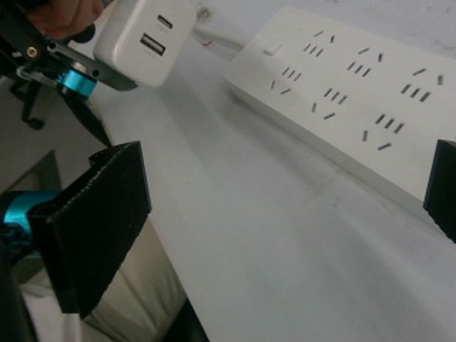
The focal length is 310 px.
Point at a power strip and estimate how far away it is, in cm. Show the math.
Pixel: (372, 97)
Edges: (367, 181), (411, 47)
Apparent size = √((411 − 367)² + (181 − 47)²) = 141 px
Real size ≈ 9.3 cm
Depth = focal length × real size / apparent size = 310 × 9.3 / 141 = 20.4 cm
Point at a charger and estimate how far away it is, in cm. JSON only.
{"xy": [150, 24], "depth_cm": 14.7}
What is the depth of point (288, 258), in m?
0.20
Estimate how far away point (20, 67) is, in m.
0.17
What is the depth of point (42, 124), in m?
1.75
